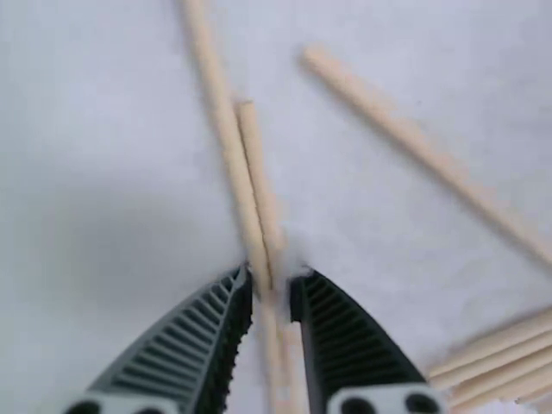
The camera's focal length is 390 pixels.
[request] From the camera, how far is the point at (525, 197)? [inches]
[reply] 4.5 inches
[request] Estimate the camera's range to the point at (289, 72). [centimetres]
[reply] 9.6 centimetres
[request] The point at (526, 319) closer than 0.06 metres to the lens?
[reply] no
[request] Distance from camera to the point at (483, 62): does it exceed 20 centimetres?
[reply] no
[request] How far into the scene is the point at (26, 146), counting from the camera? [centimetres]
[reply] 9.9 centimetres
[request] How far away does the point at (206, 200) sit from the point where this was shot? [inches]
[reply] 4.3 inches
